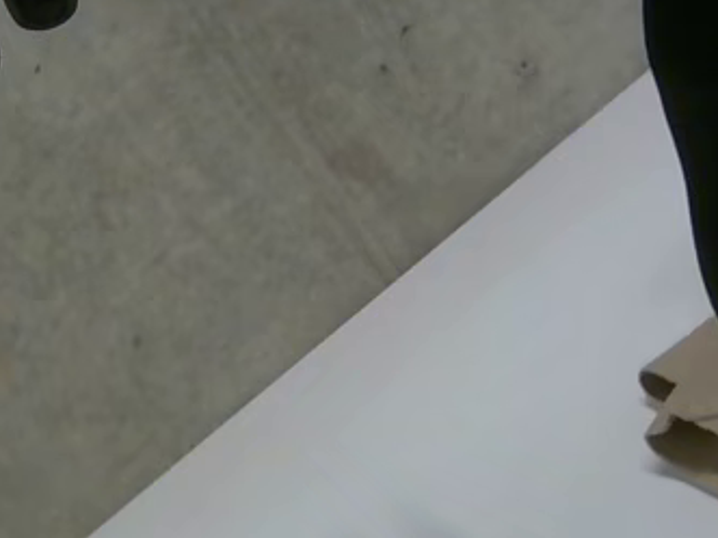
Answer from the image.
Between the point at <416, 392> and the point at <533, 184>, the one that comes first in depth is the point at <416, 392>.
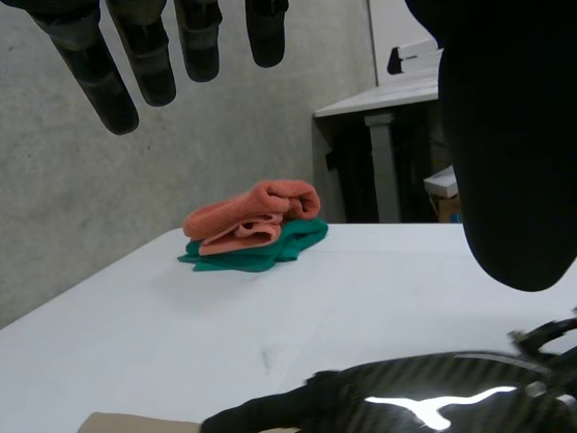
Between the point at <99, 214> and the point at <368, 41>, the one that comes first in depth is the point at <99, 214>.
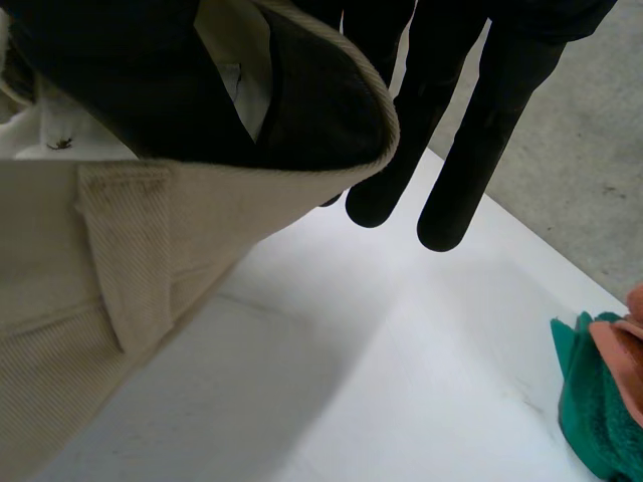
Between the point at <608, 175> and the point at <469, 338>, the one that comes first in depth is the point at <469, 338>.
